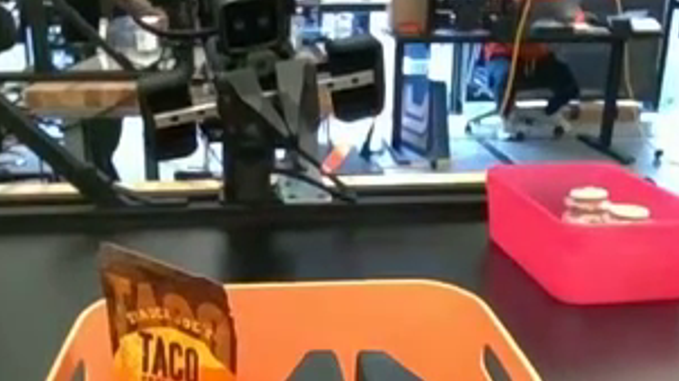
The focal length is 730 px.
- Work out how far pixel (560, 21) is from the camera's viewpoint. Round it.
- 370cm
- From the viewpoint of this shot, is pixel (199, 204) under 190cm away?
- yes
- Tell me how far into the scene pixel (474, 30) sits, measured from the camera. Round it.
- 320cm
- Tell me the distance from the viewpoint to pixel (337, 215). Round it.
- 78cm
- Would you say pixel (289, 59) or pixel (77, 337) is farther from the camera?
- pixel (289, 59)
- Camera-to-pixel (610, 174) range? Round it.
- 73cm
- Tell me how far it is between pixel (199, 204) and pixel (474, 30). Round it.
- 261cm
